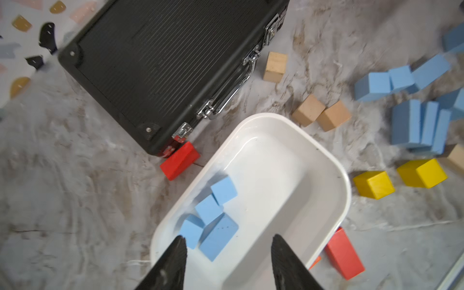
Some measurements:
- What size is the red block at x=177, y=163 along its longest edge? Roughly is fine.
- about 0.06 metres
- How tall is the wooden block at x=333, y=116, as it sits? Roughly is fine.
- about 0.03 metres
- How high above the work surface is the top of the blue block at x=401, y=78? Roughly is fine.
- about 0.03 metres
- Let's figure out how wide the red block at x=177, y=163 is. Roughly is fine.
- about 0.03 metres
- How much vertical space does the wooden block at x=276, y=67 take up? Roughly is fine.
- about 0.03 metres
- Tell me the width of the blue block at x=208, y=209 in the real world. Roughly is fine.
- about 0.03 metres
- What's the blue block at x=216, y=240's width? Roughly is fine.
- about 0.03 metres
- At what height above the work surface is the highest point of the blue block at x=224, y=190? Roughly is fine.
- about 0.03 metres
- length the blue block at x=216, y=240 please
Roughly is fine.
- about 0.06 metres
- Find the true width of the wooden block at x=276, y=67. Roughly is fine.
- about 0.03 metres
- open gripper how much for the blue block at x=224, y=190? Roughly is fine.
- about 0.03 metres
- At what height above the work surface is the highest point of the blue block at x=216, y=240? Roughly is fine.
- about 0.02 metres
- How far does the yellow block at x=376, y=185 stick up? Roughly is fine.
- about 0.03 metres
